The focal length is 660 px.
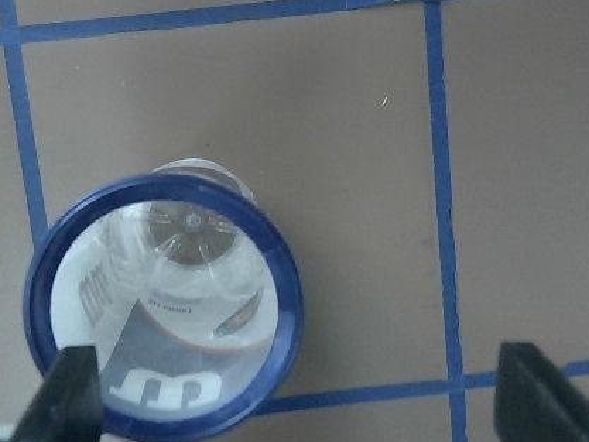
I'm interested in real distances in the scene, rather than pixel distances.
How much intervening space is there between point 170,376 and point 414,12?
27.2cm

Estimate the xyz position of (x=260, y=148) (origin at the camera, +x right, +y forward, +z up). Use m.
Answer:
(-0.020, 0.390, 0.043)

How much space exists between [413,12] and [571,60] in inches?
3.94

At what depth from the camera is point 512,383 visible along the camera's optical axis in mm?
141

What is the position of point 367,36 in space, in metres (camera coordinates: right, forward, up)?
(0.043, 0.388, 0.109)

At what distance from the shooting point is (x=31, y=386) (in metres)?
0.394

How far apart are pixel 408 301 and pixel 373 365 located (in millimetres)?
45

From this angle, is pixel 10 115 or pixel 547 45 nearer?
pixel 10 115

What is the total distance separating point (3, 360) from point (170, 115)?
17.9cm

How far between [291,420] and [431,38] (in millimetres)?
246

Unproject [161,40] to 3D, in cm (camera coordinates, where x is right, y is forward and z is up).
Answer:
(-7.7, 37.5, 10.5)

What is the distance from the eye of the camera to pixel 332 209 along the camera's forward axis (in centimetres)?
39.9

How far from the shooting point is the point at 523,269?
16.44 inches

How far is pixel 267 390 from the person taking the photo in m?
0.188

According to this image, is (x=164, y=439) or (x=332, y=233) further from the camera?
(x=332, y=233)

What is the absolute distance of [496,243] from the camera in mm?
414

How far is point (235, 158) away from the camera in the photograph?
389 mm

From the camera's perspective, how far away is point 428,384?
1.381 feet

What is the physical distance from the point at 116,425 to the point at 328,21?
273mm

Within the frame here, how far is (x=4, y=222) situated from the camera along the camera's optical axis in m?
0.379

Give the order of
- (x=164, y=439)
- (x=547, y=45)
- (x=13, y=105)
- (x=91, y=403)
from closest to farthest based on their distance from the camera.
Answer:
(x=91, y=403), (x=164, y=439), (x=13, y=105), (x=547, y=45)

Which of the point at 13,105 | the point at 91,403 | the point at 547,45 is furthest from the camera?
the point at 547,45

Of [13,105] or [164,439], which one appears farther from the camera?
[13,105]
